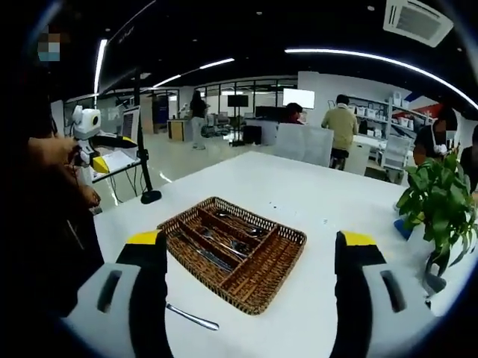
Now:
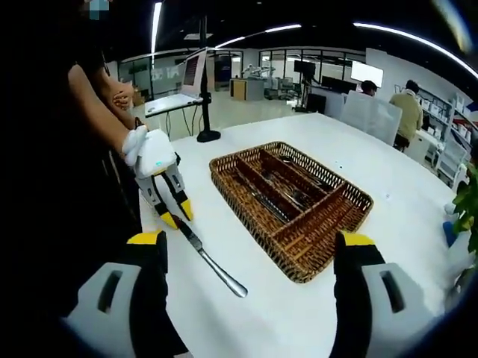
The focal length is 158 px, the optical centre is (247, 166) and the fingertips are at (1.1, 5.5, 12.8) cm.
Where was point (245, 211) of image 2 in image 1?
[195, 268]
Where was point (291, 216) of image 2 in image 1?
[234, 265]
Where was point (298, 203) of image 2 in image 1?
[238, 252]
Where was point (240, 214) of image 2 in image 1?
[192, 270]
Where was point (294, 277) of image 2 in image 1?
[248, 312]
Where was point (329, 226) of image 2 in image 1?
[269, 266]
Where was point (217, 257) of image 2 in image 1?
[184, 308]
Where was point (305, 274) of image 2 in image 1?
[254, 309]
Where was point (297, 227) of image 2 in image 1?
[241, 272]
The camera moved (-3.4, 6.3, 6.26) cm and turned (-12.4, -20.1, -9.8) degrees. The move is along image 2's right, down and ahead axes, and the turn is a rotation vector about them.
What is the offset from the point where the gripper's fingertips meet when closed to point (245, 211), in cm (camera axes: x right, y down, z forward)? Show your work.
In image 1: (195, 268)
Lens distortion: too large to triangulate
Estimated depth ≈ 27.7 cm
Right of the camera ≈ -0.3 cm
Down from the camera ≈ 8.2 cm
Offset = (right, down, depth) − fingertips = (-0.3, 8.2, 27.7) − (1.1, 5.5, 12.8) = (-1.4, 2.7, 14.9) cm
Between the fingers? no
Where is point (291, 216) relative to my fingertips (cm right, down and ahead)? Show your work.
In image 1: (234, 265)
Lens distortion: too large to triangulate
Estimated depth ≈ 29.4 cm
Right of the camera ≈ 8.8 cm
Down from the camera ≈ 10.0 cm
Offset = (right, down, depth) − fingertips = (8.8, 10.0, 29.4) − (1.1, 5.5, 12.8) = (7.7, 4.5, 16.6) cm
Between the fingers? no
